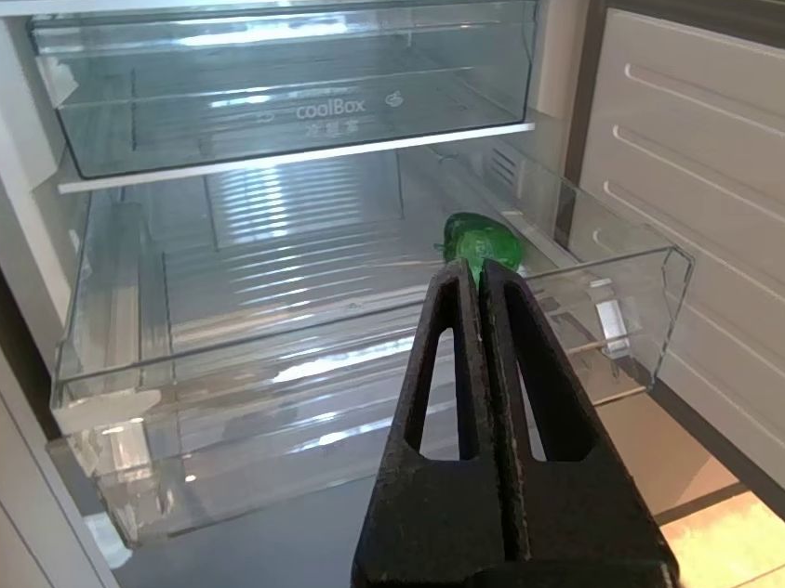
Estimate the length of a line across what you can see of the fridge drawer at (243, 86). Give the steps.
Physical size ≈ 43.4 cm
Edge pixels: (49, 97), (531, 70)
Size in the image = √((531 − 49)² + (97 − 70)²) = 483 px
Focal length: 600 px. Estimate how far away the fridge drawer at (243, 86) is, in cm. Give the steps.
Distance = focal length × physical size ÷ size in the image = 600 × 43.4 ÷ 483 = 53.9 cm
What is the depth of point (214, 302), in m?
0.639
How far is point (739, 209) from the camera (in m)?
0.434
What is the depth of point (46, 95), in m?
0.463
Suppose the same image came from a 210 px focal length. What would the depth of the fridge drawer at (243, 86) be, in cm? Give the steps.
Distance = focal length × physical size ÷ size in the image = 210 × 43.4 ÷ 483 = 18.9 cm
